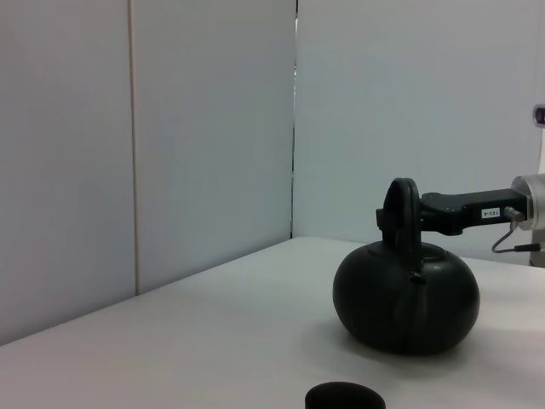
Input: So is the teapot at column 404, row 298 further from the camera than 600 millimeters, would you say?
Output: no
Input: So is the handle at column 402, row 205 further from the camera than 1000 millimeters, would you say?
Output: no
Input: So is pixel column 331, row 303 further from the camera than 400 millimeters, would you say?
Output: yes
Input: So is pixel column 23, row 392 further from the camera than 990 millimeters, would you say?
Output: no
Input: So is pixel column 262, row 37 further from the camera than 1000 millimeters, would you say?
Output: no
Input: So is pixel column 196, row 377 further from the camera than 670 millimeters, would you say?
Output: no
